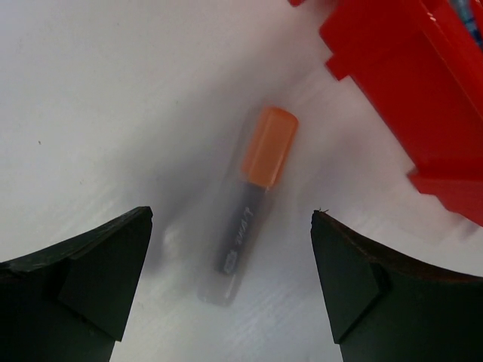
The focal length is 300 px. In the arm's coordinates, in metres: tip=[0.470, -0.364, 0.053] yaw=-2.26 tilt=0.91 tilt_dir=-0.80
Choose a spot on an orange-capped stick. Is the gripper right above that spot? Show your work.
Orange-capped stick: at (253, 196)
Spot straight below the gripper: (226, 213)
Error right in the picture ≈ 0.015 m
Error up in the picture ≈ 0.010 m
Picture right, in the arm's axes = (cos(yaw), sin(yaw)) = (cos(-2.26), sin(-2.26)) = (-0.636, -0.772)
Picture up, in the arm's axes = (-sin(yaw), cos(yaw)) = (0.772, -0.636)
Move = error right × picture right + error up × picture up = 0.015 × (-0.636, -0.772) + 0.010 × (0.772, -0.636) = (-0.002, -0.018) m
New position = tip + move = (0.470, -0.364) + (-0.002, -0.018) = (0.468, -0.382) m
Distance to move = √((-0.002)² + (-0.018)²) = 0.018 m
Lined up (within 0.02 m)? 0.018 < 0.02, so yes
